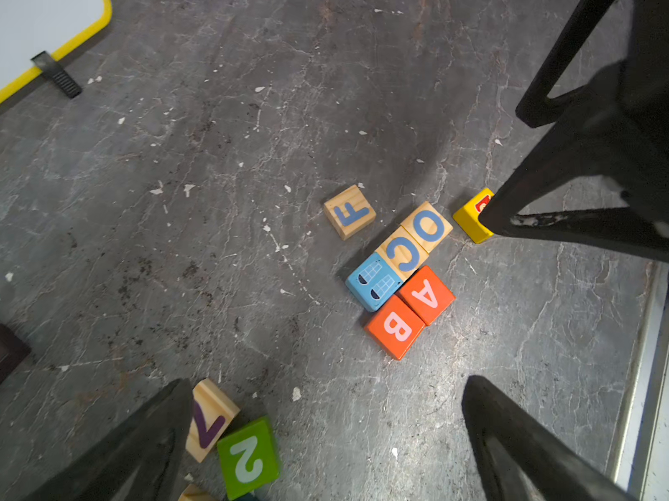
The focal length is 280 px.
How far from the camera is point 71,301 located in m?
0.193

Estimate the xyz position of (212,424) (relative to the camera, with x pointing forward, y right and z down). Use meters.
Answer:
(0.169, -0.073, 0.097)

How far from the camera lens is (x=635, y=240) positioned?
0.316ft

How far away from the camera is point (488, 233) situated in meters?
0.216

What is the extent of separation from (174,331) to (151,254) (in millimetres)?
57

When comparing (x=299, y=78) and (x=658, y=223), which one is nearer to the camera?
(x=658, y=223)

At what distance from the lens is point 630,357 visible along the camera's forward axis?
0.706ft

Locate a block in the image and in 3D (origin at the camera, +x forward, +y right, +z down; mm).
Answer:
[427,295], at (201, 65, 29)

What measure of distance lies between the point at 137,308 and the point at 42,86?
0.218 meters

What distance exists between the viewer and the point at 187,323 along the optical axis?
196mm

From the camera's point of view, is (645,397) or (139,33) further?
(139,33)

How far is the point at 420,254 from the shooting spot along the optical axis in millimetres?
210

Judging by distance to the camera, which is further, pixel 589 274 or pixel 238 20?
pixel 238 20

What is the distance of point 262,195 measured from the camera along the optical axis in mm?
227

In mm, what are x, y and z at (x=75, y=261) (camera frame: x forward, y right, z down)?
(201, -190, 8)

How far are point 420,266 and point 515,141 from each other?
0.154 m

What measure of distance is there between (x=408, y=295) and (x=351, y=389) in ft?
0.234

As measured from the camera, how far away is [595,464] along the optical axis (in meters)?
0.194
